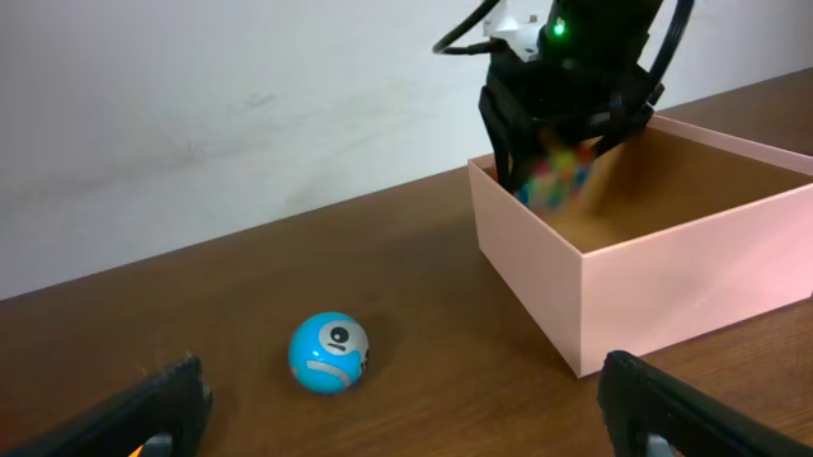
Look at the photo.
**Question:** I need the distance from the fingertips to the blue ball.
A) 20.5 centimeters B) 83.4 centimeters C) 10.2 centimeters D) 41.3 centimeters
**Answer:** A

